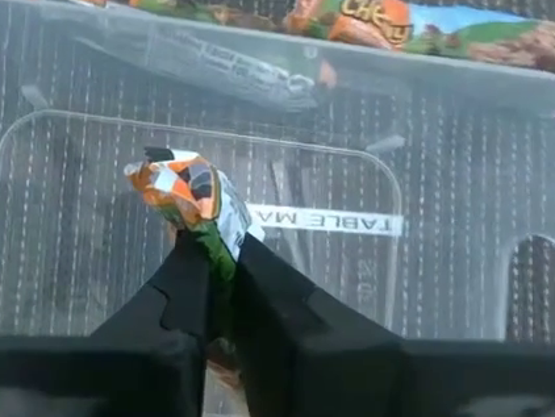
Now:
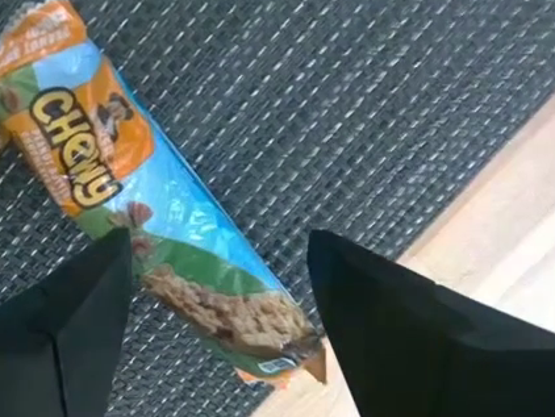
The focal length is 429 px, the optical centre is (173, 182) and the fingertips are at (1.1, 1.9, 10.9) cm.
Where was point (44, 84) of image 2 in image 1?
out of view
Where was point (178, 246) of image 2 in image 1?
[471, 30]
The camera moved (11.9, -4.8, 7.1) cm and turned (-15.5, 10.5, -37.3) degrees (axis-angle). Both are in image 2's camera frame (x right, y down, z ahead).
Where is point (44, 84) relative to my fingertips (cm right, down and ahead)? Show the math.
In image 1: out of view, so can't triangulate
Estimated depth ≈ 10.1 cm
Right of the camera = (x - centre x) · depth / focal length = (44 - 173) · 10.1 / 429 = -3.0 cm
Down from the camera = (y - centre y) · depth / focal length = (84 - 182) · 10.1 / 429 = -2.3 cm
From the fingertips = (right, down, depth) - fingertips = (-3.0, -2.3, 10.1) - (1.1, 1.9, 10.9) = (-4.1, -4.2, -0.8) cm
Would the fingertips close on that exact spot? no
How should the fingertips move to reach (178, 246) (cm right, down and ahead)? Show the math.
In image 1: (471, 30)
Lens distortion: small
Without the rotation = (471, 30) rotated by (15.5, -10.5, 37.3) degrees = (449, 110)
Disparity in x = 449 - 178 = 271 px
Pixels from centre = 449 - 173 = 276 px
Depth = (focal length · move right - pixels from centre · move ahead) / disparity = (429 · 11.9 - 276 · 7.1) / 271 = (5105.1 - 1959.6) / 271 = 3145.5 / 271 = 11.6 cm
Right of the camera = (x - centre x) · depth / focal length = (178 - 173) · 11.6 / 429 = 0.1 cm
Down from the camera = (y - centre y) · depth / focal length = (246 - 182) · 11.6 / 429 = 1.7 cm
From the fingertips = (right, down, depth) - fingertips = (0.1, 1.7, 11.6) - (1.1, 1.9, 10.9) = (-1.0, -0.2, 0.7) cm
Would the fingertips close on that exact spot? maybe
